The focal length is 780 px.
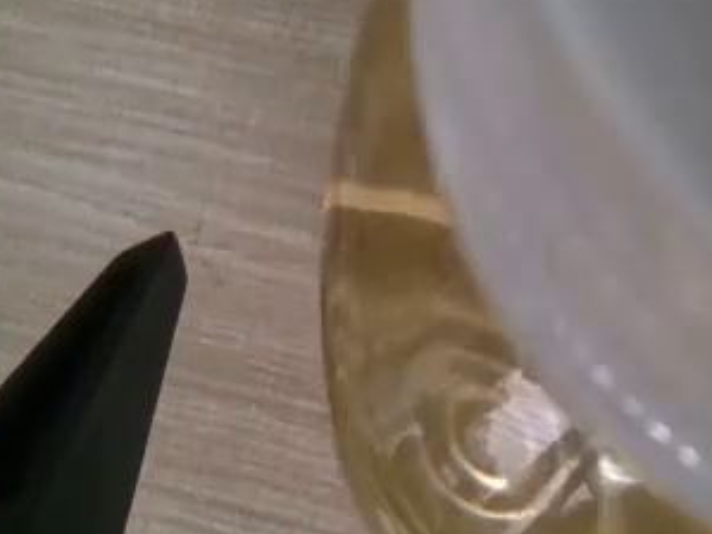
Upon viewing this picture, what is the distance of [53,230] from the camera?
0.645 feet

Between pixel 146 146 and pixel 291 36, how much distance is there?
44mm

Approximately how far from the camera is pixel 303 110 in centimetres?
19.1

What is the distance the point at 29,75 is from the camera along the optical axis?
204mm

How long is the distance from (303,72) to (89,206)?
0.201ft

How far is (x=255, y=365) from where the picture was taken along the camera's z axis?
18.3 cm

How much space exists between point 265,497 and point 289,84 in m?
0.098

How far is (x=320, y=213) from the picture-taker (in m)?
0.186

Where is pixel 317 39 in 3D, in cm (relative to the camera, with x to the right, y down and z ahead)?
(-0.9, -5.5, 19.3)

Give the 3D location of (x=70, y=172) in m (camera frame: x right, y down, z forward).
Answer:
(-0.069, -0.023, 0.198)

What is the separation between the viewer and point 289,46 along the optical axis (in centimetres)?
19.4

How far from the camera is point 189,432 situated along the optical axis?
183mm

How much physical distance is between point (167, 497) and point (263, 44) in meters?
0.110

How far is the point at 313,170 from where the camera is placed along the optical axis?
18.8cm

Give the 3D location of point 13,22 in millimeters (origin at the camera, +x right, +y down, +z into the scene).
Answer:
(-86, -62, 207)

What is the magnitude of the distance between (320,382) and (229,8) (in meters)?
0.095

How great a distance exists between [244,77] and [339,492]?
102 mm

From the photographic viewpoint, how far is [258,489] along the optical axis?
17.9 centimetres
